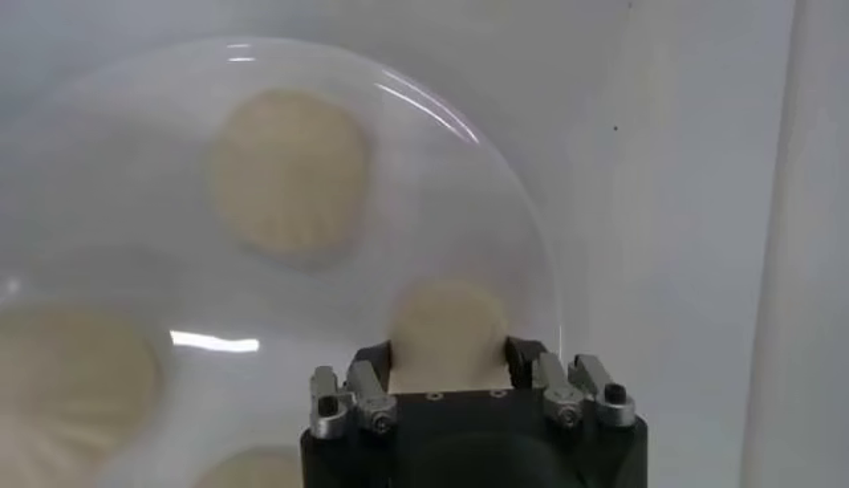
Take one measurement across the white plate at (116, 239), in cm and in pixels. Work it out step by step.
True span: about 23.0 cm
Opposite edges: (86, 300), (494, 148)
Span in the image = sqrt((494 - 86)^2 + (300 - 148)^2) = 435 px
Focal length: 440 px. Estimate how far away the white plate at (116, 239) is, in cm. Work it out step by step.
Depth = focal length * true span / span in the image = 440 * 23.0 / 435 = 23.3 cm
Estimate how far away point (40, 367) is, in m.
0.203
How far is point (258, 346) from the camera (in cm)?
23.6
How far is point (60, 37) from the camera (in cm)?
21.5
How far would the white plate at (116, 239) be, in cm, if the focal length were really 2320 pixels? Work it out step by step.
Depth = focal length * true span / span in the image = 2320 * 23.0 / 435 = 122.7 cm
